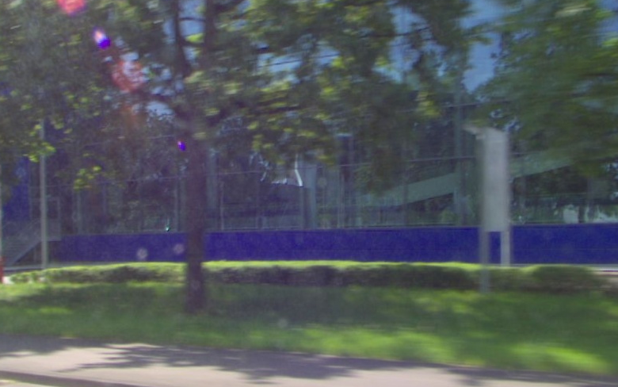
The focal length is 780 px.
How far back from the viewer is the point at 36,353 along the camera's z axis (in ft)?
34.9

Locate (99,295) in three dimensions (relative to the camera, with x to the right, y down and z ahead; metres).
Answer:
(-5.98, 2.78, 21.69)

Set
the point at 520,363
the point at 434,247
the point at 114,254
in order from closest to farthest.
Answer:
the point at 520,363, the point at 434,247, the point at 114,254

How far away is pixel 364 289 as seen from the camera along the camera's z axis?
20.9 metres

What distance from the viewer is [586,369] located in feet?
27.9

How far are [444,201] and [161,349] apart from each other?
4193cm

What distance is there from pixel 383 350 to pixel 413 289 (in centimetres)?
1106

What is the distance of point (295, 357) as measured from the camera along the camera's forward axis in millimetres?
9924

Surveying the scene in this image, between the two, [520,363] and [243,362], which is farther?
[243,362]

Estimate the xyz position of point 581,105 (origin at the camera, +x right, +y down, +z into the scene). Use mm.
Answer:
(5314, -1641, 15806)

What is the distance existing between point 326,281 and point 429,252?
14582 millimetres

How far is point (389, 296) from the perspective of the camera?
1915 centimetres

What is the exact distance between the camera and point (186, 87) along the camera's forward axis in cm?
1642

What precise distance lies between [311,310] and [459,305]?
333 cm

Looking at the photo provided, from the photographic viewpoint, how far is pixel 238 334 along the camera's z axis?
11.6 metres

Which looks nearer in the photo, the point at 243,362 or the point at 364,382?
the point at 364,382

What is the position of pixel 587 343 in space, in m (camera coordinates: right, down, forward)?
(3.85, 2.02, 10.96)

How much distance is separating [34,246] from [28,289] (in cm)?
2217

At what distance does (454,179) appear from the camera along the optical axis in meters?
50.8

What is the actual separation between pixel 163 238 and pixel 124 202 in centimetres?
2492

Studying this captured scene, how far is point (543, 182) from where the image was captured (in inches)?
1864

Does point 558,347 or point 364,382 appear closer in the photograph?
point 364,382

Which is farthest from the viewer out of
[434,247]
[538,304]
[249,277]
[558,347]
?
[434,247]
